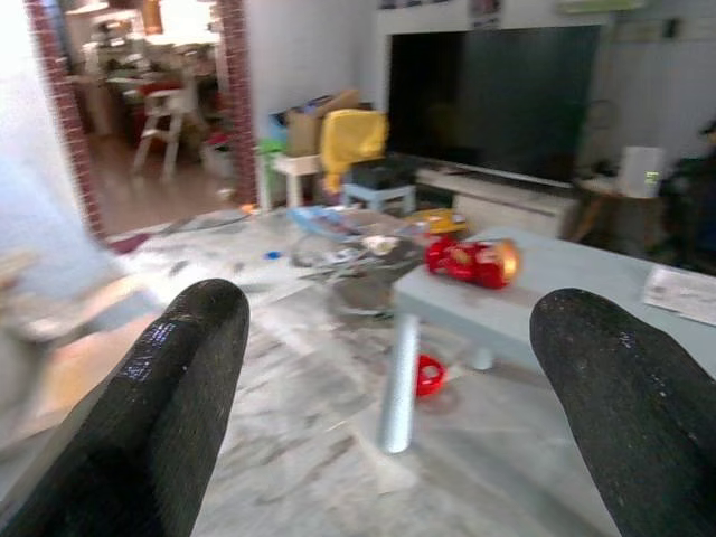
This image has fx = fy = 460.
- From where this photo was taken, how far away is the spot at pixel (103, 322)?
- 33.3 cm.
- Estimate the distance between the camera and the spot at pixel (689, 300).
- 89.1 cm.
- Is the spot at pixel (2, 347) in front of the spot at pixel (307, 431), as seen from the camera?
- Yes.
